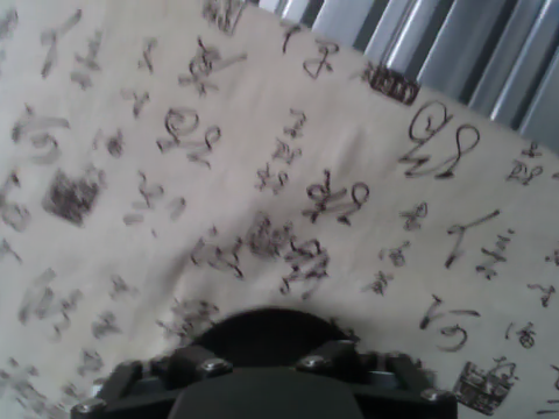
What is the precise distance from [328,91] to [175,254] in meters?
0.151

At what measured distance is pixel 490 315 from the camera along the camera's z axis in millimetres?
360

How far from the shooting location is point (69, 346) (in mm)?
370

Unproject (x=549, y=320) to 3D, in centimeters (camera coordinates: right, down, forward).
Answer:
(18.2, 7.5, 36.0)

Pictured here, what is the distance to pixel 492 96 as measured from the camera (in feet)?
1.191

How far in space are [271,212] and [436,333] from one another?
139mm

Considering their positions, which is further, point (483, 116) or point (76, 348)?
point (76, 348)

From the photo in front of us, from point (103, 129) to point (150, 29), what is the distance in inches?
2.94

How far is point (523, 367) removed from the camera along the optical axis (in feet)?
1.176

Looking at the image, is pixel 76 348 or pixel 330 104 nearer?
pixel 330 104

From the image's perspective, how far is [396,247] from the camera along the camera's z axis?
14.19 inches

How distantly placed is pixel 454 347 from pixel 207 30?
269mm

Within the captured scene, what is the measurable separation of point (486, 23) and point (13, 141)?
334 mm

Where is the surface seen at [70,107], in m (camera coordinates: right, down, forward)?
(-0.143, -0.070, 0.359)

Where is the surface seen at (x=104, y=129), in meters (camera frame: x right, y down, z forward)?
(-0.120, -0.055, 0.359)

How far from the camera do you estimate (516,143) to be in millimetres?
343

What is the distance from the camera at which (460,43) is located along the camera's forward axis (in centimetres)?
36.1

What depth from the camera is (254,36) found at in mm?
344

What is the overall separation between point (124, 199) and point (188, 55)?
10.7 centimetres

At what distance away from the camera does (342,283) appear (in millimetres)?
363
